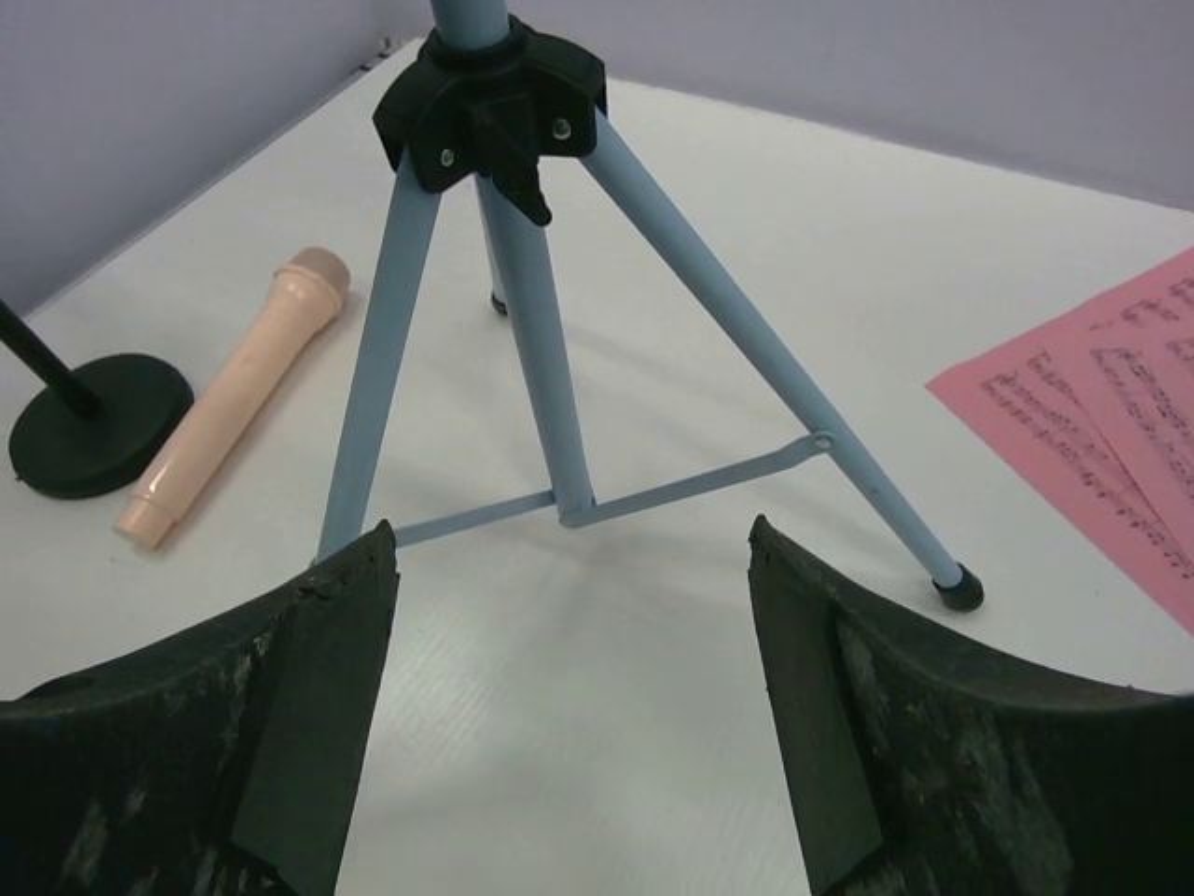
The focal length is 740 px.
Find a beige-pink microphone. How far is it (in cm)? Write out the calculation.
Position in the image: (308, 290)
Endpoints: (123, 534), (336, 255)
Size in the image = √((336 − 123)² + (534 − 255)²) = 351 px
Actual size ≈ 23.0 cm
Depth = focal length × actual size / size in the image = 740 × 23.0 / 351 = 48.5 cm
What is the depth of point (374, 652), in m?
0.133
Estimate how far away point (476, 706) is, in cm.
36.2
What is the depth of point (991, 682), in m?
0.073
